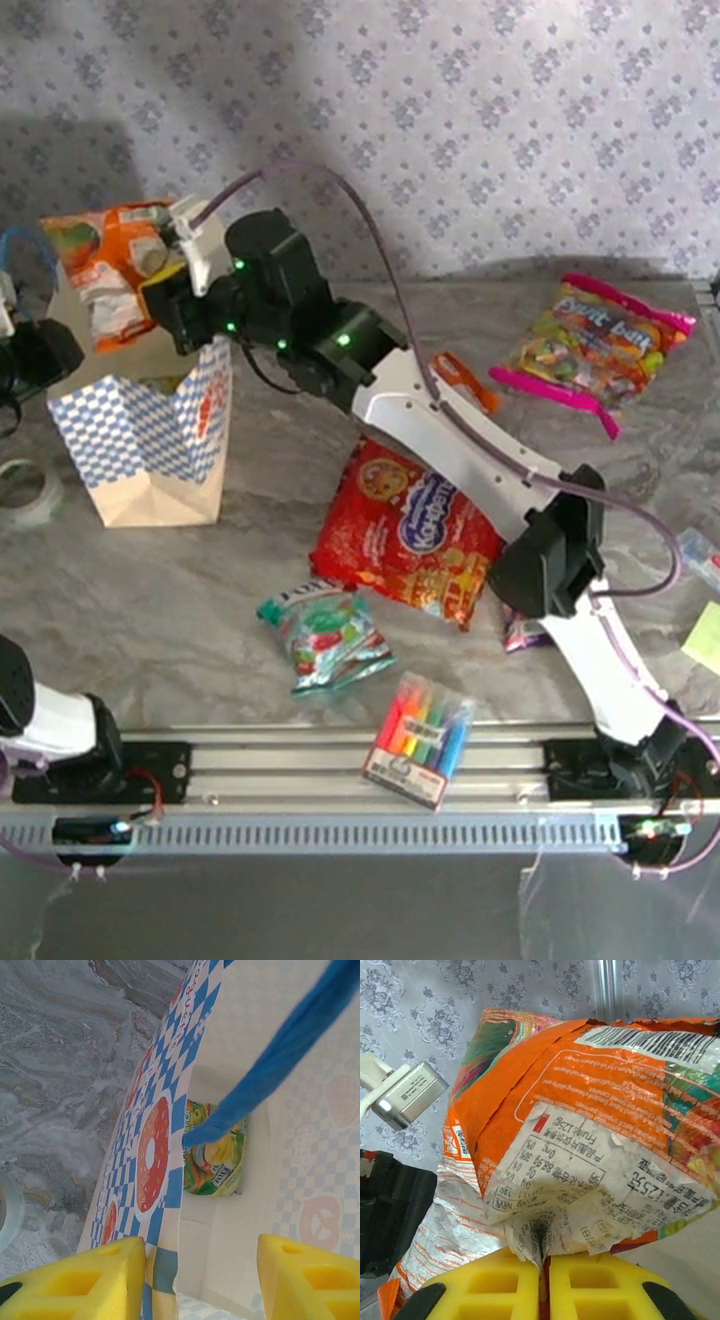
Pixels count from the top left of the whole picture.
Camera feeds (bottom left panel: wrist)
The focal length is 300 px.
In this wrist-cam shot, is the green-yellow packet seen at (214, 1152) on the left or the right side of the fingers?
right

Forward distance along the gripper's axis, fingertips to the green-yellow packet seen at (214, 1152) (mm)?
258 mm

